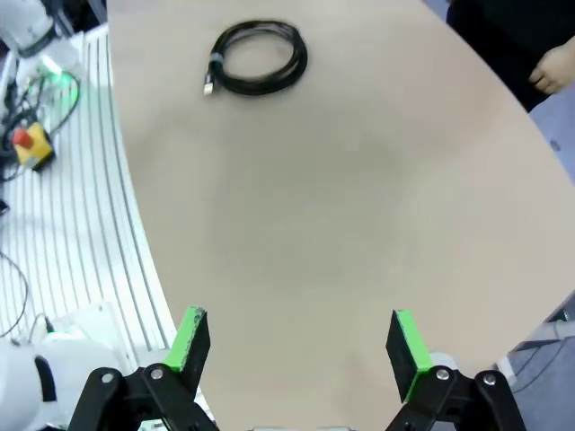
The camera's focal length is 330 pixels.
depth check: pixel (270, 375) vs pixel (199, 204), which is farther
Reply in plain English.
Pixel (199, 204) is further away.
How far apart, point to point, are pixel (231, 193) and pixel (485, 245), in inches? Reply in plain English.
The distance is about 12.5 inches.
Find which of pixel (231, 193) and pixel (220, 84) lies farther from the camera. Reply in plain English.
Pixel (220, 84) lies farther out.
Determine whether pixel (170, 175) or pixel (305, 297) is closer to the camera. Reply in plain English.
Pixel (305, 297) is in front.
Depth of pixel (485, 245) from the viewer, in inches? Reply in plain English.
Roughly 13.7 inches from the viewpoint.
